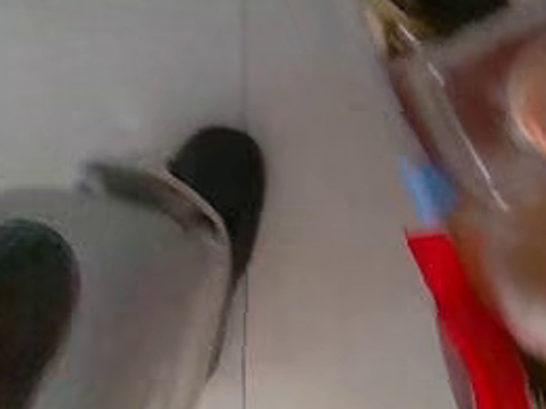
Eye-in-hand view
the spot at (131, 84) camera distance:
643 millimetres
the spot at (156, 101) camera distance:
645 millimetres
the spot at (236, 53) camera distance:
636 millimetres
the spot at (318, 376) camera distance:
668 millimetres
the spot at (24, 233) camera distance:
96 millimetres
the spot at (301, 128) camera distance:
644 millimetres
